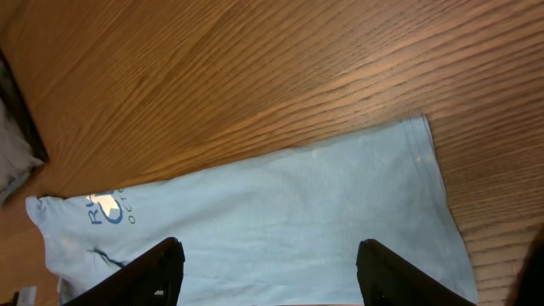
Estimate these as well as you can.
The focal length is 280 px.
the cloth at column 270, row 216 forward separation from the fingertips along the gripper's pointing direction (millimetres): 181
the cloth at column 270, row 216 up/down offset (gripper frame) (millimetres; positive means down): 124
